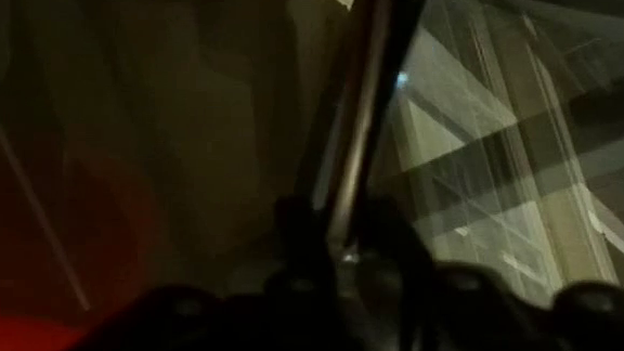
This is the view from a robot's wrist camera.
- camera-to-point 17,329 distance (meters): 0.206
- camera-to-point 93,337 distance (meters): 0.110
- camera-to-point 31,329 distance (meters): 0.209
- camera-to-point 316,220 distance (meters): 0.156
